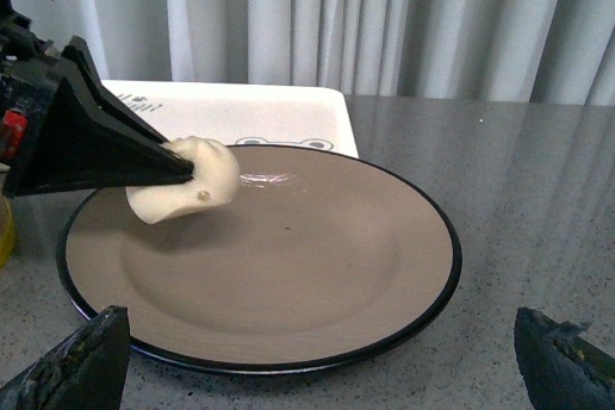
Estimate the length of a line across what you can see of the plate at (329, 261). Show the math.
Physical span ≈ 20.4 cm
Edge pixels: (57, 259), (460, 259)
Apparent span = 460 - 57 = 403 px
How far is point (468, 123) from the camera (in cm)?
58.3
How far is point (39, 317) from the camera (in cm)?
27.1
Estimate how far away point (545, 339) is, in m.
0.089
